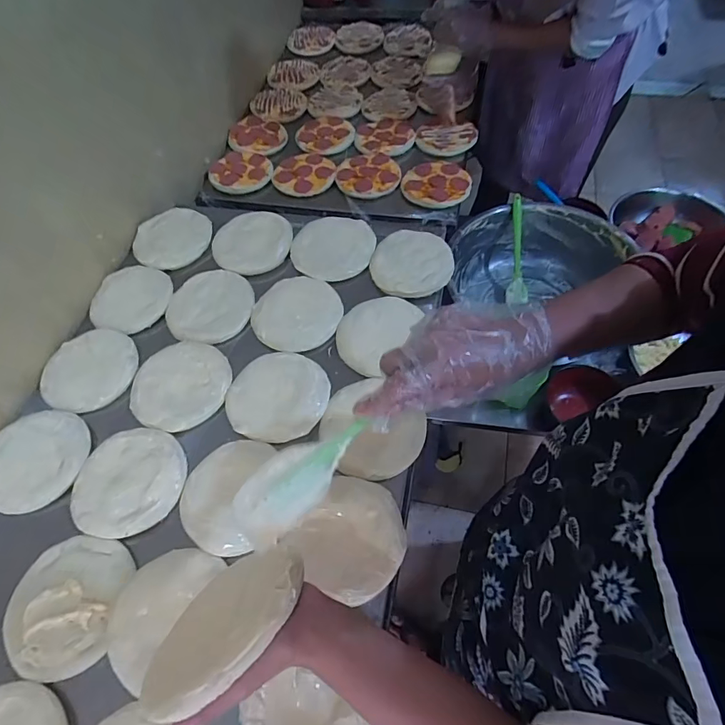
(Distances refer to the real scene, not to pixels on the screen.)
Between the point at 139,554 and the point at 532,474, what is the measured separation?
48.5 cm

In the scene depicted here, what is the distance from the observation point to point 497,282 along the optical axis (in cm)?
105.1

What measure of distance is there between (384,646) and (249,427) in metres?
0.355

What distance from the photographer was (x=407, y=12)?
4.702ft

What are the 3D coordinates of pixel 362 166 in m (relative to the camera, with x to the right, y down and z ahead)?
(-0.001, -0.454, 1.015)

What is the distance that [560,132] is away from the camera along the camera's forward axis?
3.699 feet

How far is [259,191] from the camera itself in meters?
1.016

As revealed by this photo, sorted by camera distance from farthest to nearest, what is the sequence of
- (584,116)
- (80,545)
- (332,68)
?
(332,68) → (584,116) → (80,545)

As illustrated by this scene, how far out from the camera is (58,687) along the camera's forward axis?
0.484 metres

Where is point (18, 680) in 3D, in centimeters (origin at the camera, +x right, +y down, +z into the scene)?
(-38.3, 35.4, 48.8)

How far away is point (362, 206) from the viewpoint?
96.2 centimetres

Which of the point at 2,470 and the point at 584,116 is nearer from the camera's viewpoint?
the point at 2,470

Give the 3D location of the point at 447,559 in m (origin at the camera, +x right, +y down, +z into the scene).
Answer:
(0.245, 0.564, 1.257)

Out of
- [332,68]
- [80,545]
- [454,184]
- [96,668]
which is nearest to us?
[96,668]

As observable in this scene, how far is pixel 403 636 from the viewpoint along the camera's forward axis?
1130mm

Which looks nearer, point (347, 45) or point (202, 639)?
point (202, 639)

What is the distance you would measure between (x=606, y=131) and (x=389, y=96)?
57.7cm

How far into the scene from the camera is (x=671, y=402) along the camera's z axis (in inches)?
10.54

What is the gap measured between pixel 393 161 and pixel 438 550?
1052mm

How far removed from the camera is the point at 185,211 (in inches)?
33.20

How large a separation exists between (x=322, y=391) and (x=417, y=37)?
4.195 feet

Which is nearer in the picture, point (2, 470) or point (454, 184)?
point (2, 470)

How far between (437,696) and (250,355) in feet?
1.681
